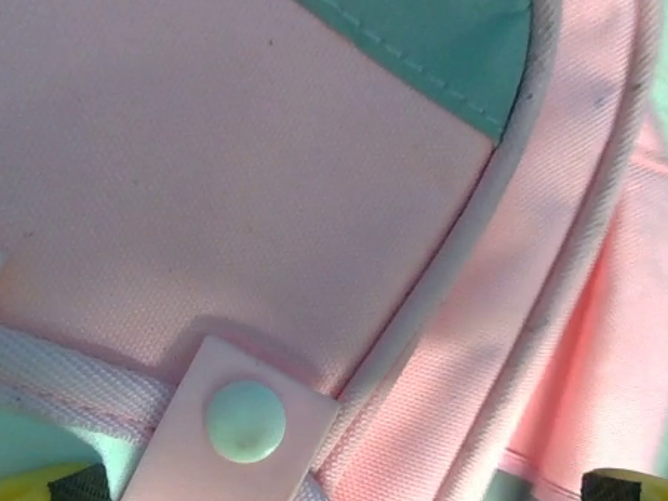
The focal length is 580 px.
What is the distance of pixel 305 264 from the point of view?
106 millimetres

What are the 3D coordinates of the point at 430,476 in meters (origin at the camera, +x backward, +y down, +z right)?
(-0.114, 0.046, 0.019)

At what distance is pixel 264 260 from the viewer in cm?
10.3

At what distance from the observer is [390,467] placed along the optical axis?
0.111 meters

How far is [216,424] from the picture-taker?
92 mm

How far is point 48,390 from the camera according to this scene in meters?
0.088

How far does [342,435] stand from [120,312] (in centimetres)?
4.5

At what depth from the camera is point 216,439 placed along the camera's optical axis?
0.092m

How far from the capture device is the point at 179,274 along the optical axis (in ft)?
0.320

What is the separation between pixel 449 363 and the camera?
0.117 meters

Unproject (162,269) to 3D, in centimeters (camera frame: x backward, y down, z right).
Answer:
(-9.7, 0.3, -2.9)

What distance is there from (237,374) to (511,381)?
0.060m

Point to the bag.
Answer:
(154, 151)

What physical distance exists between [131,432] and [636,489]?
0.075 m

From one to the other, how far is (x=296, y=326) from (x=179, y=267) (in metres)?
0.023
